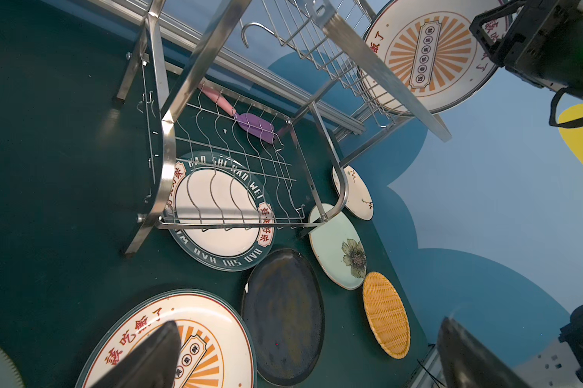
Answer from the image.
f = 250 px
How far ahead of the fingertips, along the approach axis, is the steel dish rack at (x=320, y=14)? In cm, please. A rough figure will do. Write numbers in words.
Eleven centimetres
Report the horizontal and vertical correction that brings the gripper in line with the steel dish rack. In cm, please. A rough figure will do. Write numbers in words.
Right one centimetre / up ten centimetres
